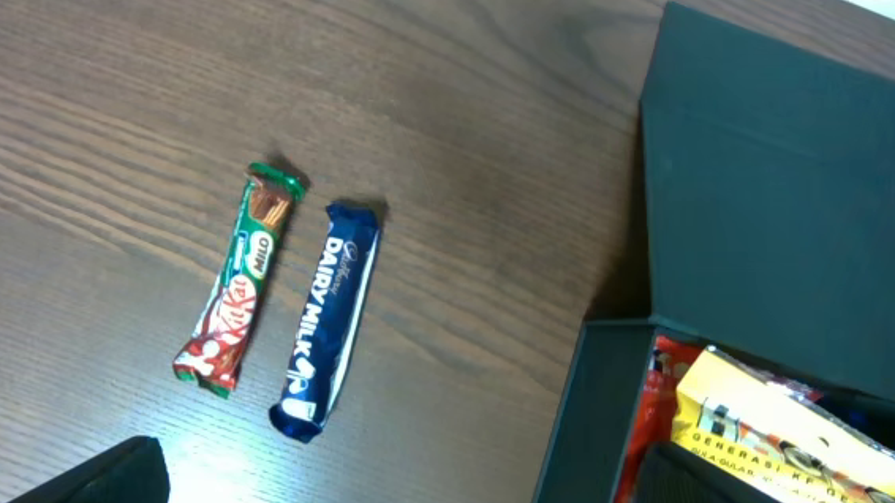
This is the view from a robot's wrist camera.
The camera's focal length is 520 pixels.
Say the depth of the red-green Milo KitKat bar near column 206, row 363. -> 30.0 centimetres.
What's the sideways correction so the jaws line up with the red-green Milo KitKat bar? -> 11.1 centimetres to the left.
